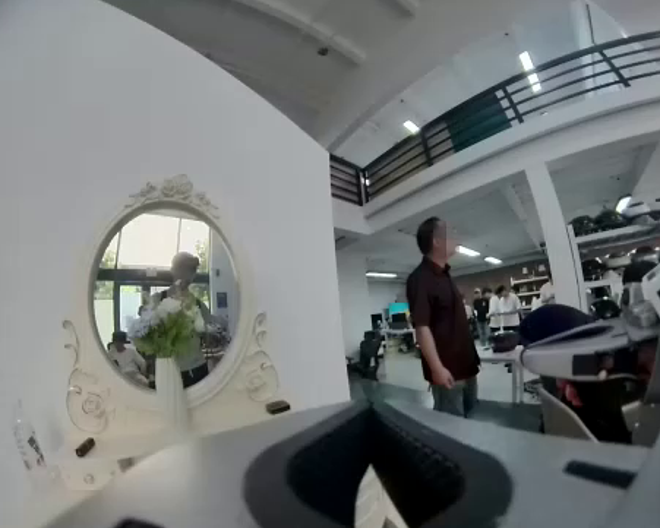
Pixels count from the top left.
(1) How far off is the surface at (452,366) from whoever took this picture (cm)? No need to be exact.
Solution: 103 cm
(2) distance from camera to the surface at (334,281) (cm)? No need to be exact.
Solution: 104 cm
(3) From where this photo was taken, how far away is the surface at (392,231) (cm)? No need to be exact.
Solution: 364 cm
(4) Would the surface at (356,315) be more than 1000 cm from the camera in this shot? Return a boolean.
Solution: False
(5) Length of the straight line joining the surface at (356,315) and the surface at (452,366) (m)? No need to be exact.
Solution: 3.50 m
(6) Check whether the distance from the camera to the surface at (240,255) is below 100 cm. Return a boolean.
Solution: True
